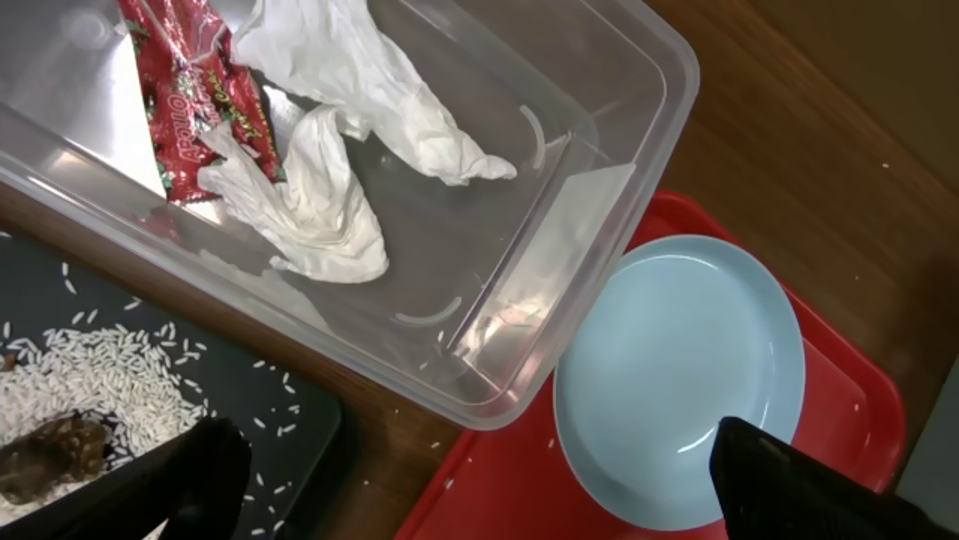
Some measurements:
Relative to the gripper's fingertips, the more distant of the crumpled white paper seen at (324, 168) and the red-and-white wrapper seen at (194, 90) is the red-and-white wrapper.
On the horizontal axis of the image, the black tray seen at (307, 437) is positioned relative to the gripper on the left.
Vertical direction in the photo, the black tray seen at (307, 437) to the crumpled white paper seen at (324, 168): up.
